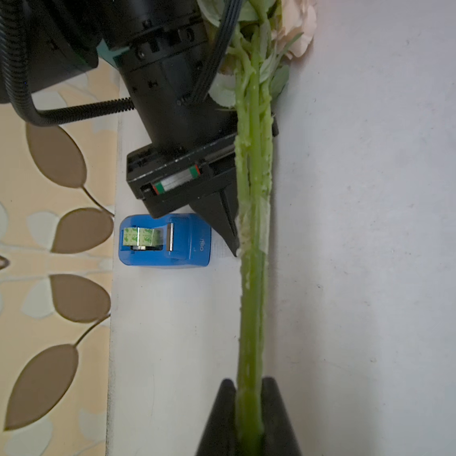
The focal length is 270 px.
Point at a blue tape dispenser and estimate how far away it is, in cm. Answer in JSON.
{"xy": [168, 241], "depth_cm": 25.9}
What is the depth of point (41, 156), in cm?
41.6
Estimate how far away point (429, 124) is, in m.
0.157
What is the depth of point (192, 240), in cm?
26.8
